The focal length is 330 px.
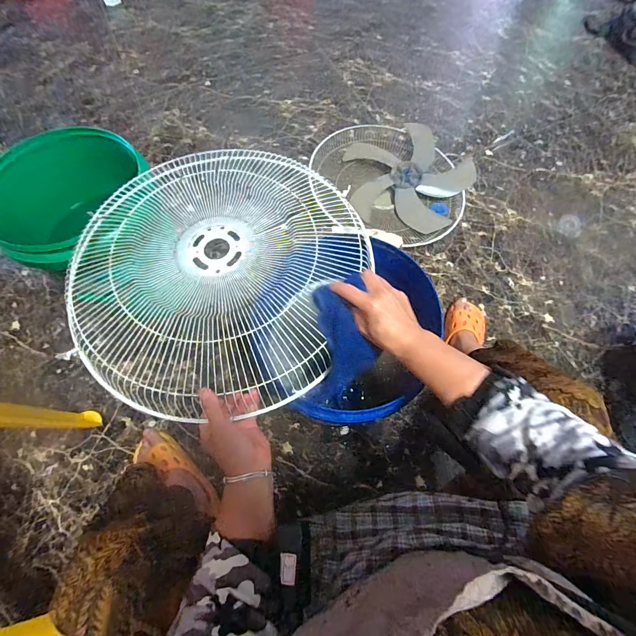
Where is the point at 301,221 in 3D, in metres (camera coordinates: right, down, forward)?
(-0.026, -0.150, 0.510)

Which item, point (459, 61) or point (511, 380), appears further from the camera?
point (459, 61)

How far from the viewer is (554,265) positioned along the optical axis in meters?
0.988

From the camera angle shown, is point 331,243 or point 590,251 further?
point 590,251

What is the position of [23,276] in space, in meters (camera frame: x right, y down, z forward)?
(-0.827, -0.118, 0.925)

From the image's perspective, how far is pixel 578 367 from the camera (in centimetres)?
85.8

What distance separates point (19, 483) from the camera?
0.742m

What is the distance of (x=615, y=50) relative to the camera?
4.711 feet

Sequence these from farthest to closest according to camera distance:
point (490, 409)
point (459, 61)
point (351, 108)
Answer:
point (459, 61) → point (351, 108) → point (490, 409)

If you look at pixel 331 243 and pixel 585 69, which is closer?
pixel 331 243

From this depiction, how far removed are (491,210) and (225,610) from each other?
118.5 cm

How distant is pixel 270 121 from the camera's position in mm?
1216

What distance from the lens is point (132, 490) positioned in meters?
0.507

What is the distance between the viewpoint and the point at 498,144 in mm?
1189

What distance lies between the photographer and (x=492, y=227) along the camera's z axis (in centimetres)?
104.5

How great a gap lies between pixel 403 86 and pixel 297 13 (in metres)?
0.609

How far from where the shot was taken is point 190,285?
0.472 metres

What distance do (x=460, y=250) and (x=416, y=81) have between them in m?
0.821

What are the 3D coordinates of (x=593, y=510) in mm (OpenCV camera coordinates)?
(178, 125, 214)

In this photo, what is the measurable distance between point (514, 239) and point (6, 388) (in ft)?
4.798

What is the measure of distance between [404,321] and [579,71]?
1.753m

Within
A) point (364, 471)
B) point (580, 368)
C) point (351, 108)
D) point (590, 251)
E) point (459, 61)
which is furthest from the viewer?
point (459, 61)

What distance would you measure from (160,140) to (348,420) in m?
1.185
